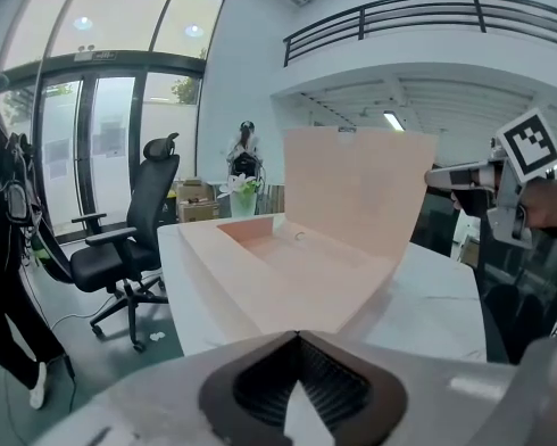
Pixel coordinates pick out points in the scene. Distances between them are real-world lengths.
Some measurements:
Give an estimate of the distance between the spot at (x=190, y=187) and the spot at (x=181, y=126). 1.06m
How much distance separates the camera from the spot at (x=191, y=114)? 2.40m
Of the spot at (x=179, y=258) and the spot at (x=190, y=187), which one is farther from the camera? the spot at (x=190, y=187)
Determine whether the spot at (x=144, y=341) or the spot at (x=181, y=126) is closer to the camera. the spot at (x=144, y=341)
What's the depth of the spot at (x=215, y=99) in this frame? 2.34m
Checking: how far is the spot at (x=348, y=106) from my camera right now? 3.05m
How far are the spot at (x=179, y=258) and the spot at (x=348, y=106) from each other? 4.03m
